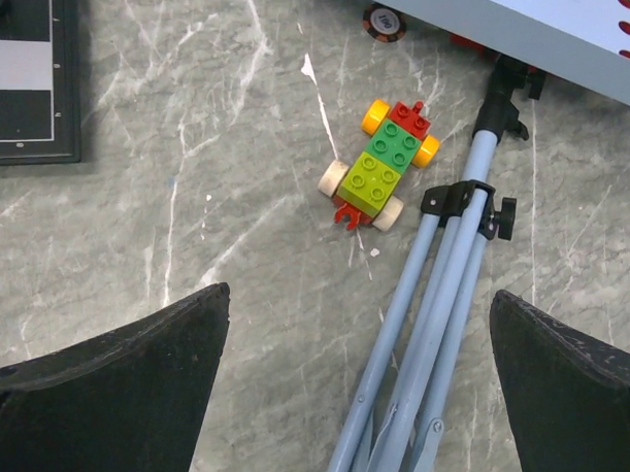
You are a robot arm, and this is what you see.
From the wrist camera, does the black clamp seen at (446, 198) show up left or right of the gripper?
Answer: right
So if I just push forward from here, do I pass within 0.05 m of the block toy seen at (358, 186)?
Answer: no
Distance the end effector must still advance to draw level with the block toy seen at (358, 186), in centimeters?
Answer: approximately 13.8 cm
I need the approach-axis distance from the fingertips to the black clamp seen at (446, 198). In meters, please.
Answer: approximately 0.161 m
